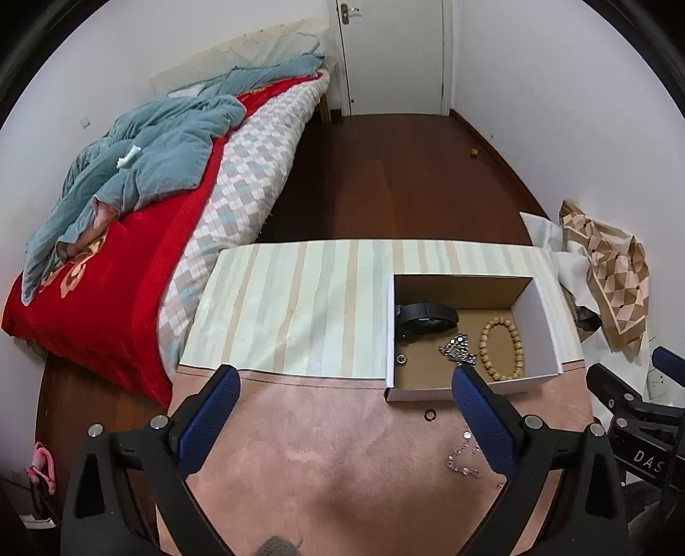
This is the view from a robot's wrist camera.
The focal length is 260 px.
1. What's the camera-distance offset of the bed at (128,223) beyond the white cardboard box at (546,316)?
Options: 4.8 inches | 2.6 inches | 1.4 inches | 8.9 inches
8.9 inches
2. Could you tell me how far apart the striped mat at (299,308) and the white cardboard box at (546,316) really are?
Options: 6.4 inches | 11.5 inches
11.5 inches
3. Is the striped mat at (299,308) at a shallower depth than point (498,365)?
Options: No | Yes
No
4. Could you estimate how far point (542,173) is from the camera?
Options: 132.5 inches | 52.9 inches | 33.4 inches | 83.7 inches
33.4 inches
